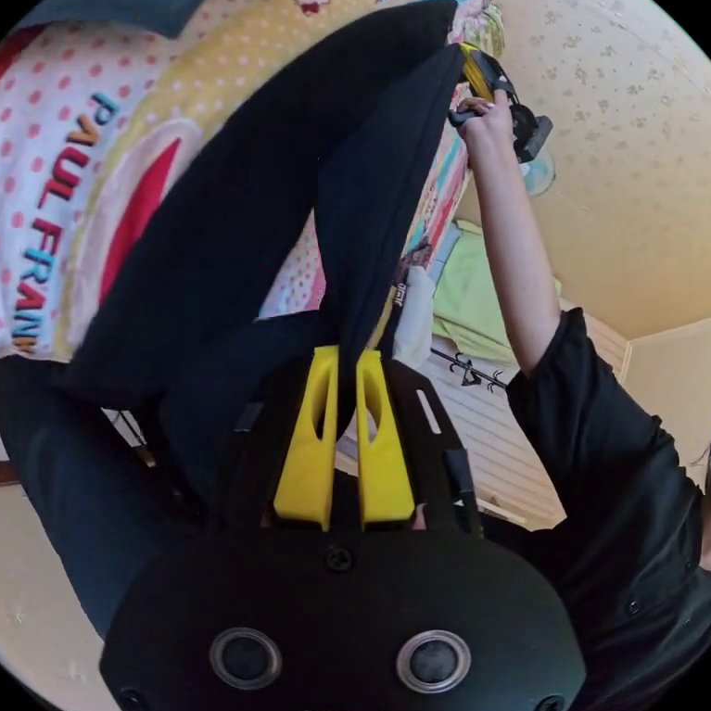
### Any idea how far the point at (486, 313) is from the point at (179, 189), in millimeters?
1916 mm

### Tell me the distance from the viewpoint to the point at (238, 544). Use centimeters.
4.6 cm

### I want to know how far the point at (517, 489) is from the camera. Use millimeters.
1838 mm

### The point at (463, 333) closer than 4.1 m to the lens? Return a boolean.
true

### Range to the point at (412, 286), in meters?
0.702 m

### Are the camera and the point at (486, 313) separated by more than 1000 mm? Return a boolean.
true

